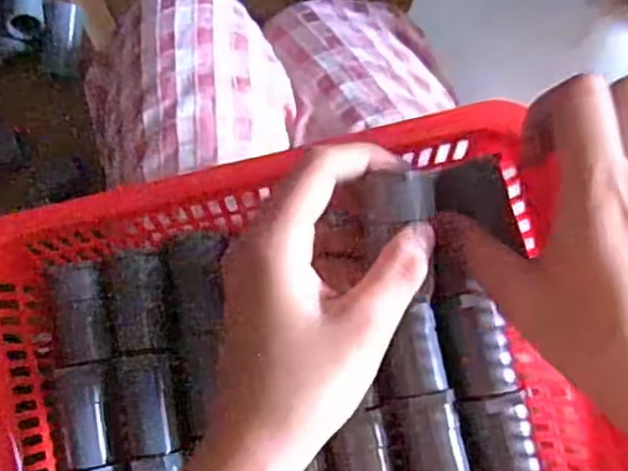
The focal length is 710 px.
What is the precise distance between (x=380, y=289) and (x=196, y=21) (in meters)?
0.212

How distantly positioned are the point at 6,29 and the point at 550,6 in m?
0.383

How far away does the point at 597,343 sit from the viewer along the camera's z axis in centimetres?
27.1

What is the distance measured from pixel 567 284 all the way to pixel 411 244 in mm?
60

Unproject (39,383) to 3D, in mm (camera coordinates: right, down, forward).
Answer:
(-137, 74, 332)

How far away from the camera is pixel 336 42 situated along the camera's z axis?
0.440 metres

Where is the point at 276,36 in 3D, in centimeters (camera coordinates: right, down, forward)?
(-2.6, -12.4, 46.2)

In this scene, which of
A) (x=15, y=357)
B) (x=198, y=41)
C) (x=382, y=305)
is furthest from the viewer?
(x=198, y=41)

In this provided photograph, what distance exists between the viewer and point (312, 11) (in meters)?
0.456

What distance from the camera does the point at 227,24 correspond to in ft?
1.317

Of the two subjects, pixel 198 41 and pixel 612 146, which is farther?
pixel 198 41

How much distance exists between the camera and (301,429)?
0.250m

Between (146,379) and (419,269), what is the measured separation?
157mm

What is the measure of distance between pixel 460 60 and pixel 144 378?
0.326m

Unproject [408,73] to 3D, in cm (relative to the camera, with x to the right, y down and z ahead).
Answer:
(5.4, -9.5, 44.5)

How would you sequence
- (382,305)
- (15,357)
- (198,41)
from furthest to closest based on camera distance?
(198,41), (15,357), (382,305)

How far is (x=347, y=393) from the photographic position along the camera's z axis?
0.256 meters

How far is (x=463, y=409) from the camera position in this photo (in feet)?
1.144

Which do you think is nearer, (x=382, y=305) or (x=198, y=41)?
(x=382, y=305)

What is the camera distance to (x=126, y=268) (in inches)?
13.80

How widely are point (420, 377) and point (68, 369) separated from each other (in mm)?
175

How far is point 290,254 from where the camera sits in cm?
26.4
